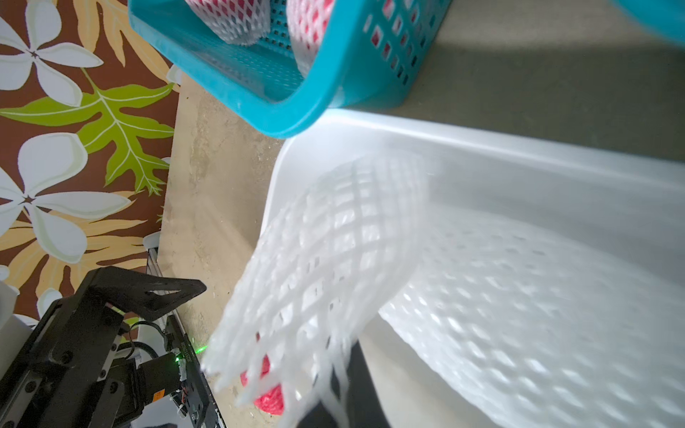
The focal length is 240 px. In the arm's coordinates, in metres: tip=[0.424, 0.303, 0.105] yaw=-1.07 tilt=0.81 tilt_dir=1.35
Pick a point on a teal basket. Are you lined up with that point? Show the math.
Teal basket: pixel (379, 36)
Where the gripper would land, going straight down: (423, 297)
Gap right in the picture ≈ 0.009 m (measured in the arm's xy plane; from this camera angle, the point appears left of the landing spot)
Gap up in the picture ≈ 0.122 m
Picture right, in the arm's axes = (cos(yaw), sin(yaw)) = (cos(-1.07), sin(-1.07)) = (0.480, -0.877)
Picture up, in the arm's axes = (-sin(yaw), cos(yaw)) = (0.877, 0.480)
Move = gap right * picture right + gap up * picture up = 0.009 * (0.480, -0.877) + 0.122 * (0.877, 0.480) = (0.111, 0.051) m
Goal = tip + move = (0.424, 0.303) + (0.111, 0.051) = (0.535, 0.354) m
Distance to move = sqrt(0.111^2 + 0.051^2) = 0.122 m
Lined up (within 0.02 m)? 0.122 >= 0.02, so no
